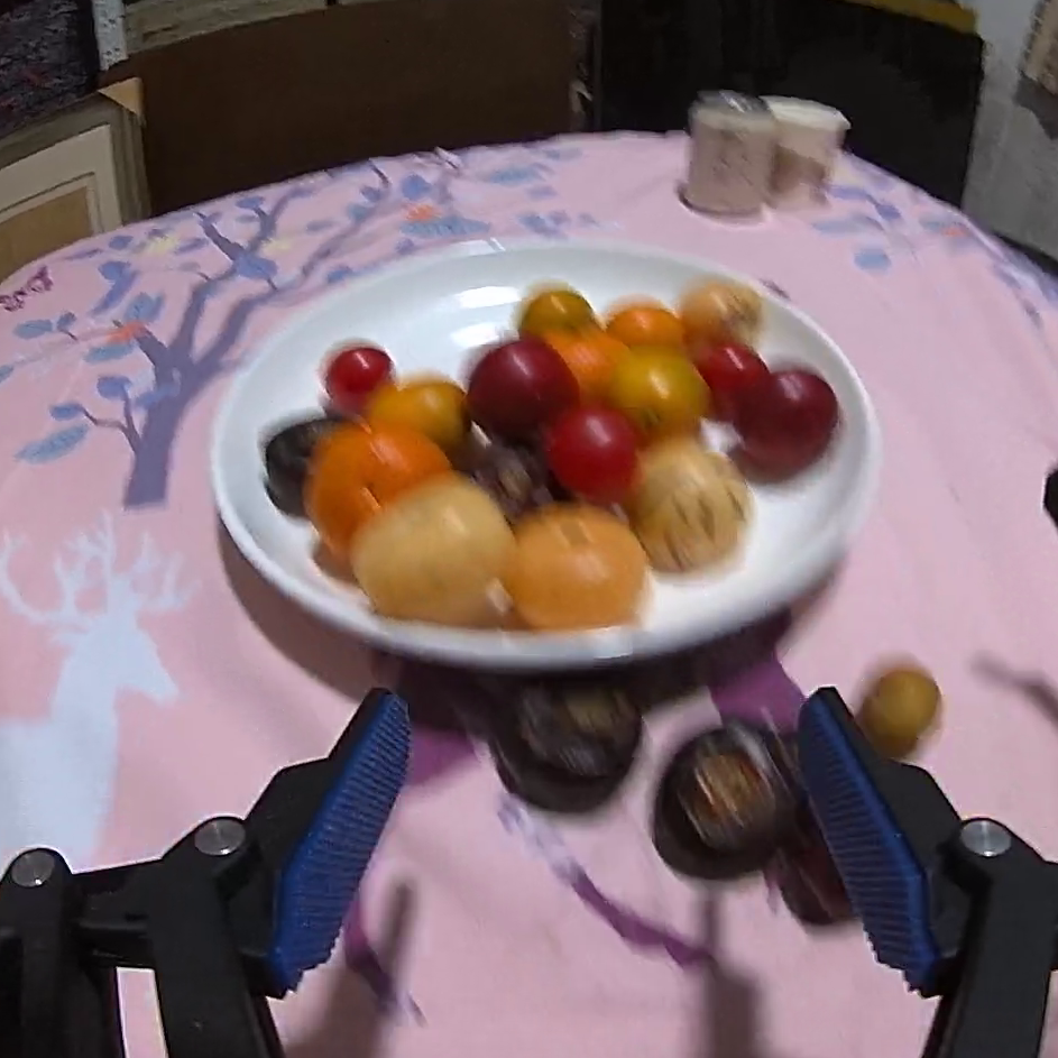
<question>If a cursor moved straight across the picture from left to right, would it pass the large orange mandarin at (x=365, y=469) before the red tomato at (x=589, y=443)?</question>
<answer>Yes.</answer>
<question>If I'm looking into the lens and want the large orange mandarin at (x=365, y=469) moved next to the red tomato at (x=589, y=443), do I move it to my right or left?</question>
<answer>Left.</answer>
